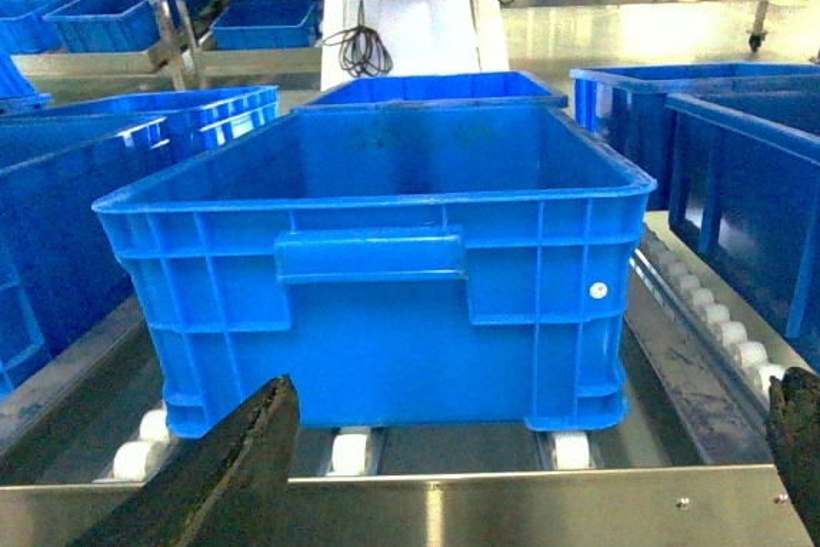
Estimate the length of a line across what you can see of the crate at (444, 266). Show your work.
Actual size ≈ 29.6 cm
Opposite edges: (132, 273), (627, 263)
Size in pixels = √((627 − 132)² + (273 − 263)²) = 495 px
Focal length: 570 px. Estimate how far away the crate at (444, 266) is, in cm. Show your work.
Depth = focal length × actual size ÷ size in pixels = 570 × 29.6 ÷ 495 = 34.1 cm
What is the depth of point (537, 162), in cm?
71.0
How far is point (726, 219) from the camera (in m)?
0.591
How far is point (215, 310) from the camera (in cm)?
34.7
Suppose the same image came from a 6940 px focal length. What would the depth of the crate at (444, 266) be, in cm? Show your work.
Depth = focal length × actual size ÷ size in pixels = 6940 × 29.6 ÷ 495 = 415.0 cm
